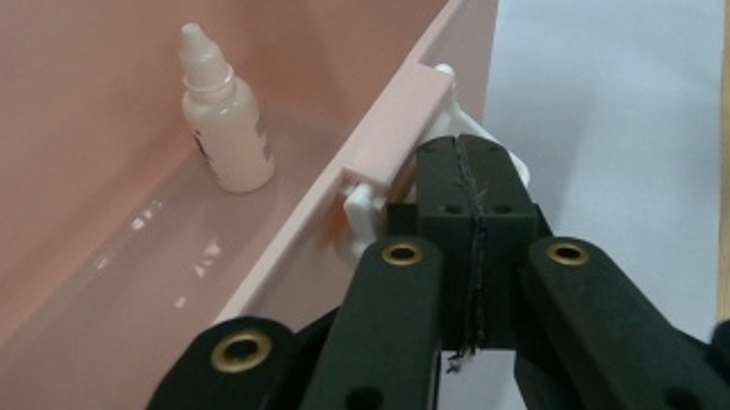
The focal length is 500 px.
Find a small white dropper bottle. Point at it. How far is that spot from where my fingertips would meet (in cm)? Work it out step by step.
Where the fingertips would meet: at (447, 165), depth ≈ 10.8 cm
Small white dropper bottle: at (221, 112), depth ≈ 21.1 cm
Forward = object depth - fingertip depth = 21.1 - 10.8 = 10.3 cm
Right of the fingertips ≈ -9.2 cm
Down from the fingertips ≈ -2.7 cm
Total distance = √(forward² + right² + down²) = √(10.3² + (-9.2)² + (-2.7)²) = 14.1 cm
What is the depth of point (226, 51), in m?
0.256
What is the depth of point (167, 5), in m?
0.225
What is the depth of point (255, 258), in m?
0.223
